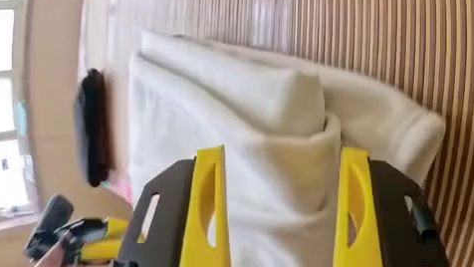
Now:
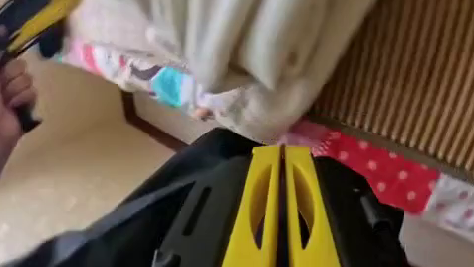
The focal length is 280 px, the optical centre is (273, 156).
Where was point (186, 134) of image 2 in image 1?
hidden
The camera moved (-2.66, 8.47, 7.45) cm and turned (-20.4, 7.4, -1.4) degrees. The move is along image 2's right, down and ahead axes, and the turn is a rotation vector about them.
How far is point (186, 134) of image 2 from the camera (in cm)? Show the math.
Match in image 1: hidden, so can't triangulate
Depth ≈ 138.6 cm
